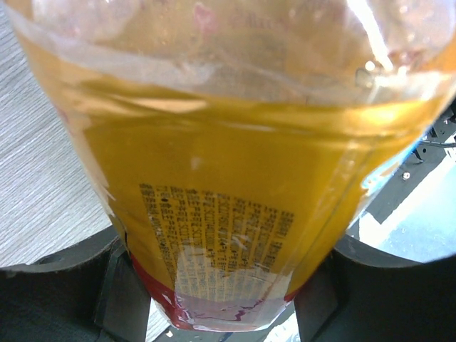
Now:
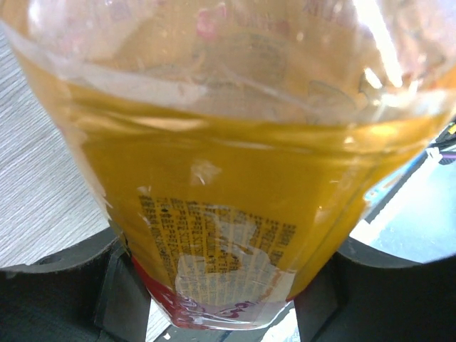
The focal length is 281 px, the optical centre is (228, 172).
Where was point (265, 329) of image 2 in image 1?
[266, 330]
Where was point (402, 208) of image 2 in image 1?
[415, 208]
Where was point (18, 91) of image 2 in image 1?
[15, 77]
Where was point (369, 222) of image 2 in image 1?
[380, 222]
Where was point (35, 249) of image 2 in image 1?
[34, 245]
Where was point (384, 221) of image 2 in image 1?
[396, 221]
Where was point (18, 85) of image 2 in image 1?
[16, 70]
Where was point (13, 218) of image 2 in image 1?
[11, 212]
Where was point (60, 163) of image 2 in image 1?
[61, 155]
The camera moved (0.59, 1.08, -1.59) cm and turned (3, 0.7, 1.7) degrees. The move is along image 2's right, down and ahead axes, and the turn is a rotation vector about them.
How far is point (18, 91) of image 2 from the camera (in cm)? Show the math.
Match in image 1: (15, 77)
Lens distortion: small
With the camera's turn undone = (15, 77) rotated by (-3, -0.7, -1.7) degrees = (10, 99)
Parallax in x = 10 − 18 = -8 px, too small to triangulate
Depth ≈ 24.2 cm
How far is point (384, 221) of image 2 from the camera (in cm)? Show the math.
Match in image 1: (396, 221)
Lens distortion: small
With the camera's turn undone = (396, 221) rotated by (-3, -0.7, -1.7) degrees = (395, 231)
Parallax in x = 395 − 384 = 11 px
Pixels from centre = 395 − 228 = 167 px
Depth = (focal length × move right − pixels from centre × move ahead) / parallax = (281 × 0.59 − 167 × (-1.59)) / 11 = (165.79 − (-265.53)) / 11 = 431.32 / 11 = 39.2 cm
